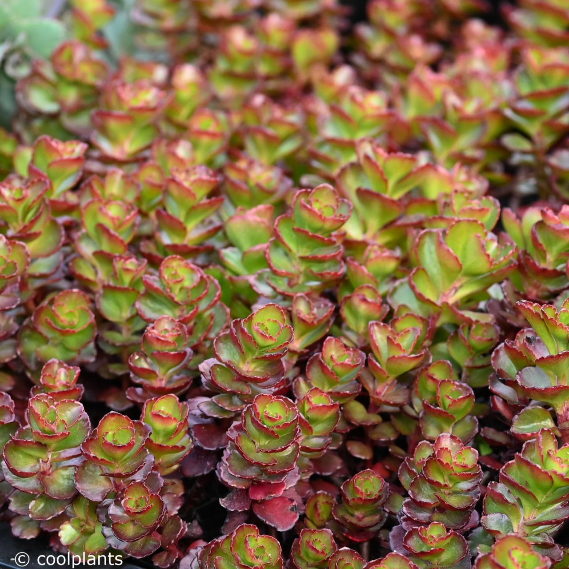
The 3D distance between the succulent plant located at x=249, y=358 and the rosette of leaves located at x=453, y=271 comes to 63 mm.
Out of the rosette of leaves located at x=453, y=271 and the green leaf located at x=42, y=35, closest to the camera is the rosette of leaves.
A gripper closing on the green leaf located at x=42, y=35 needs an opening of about 17 mm.
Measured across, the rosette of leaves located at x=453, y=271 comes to 34 mm.
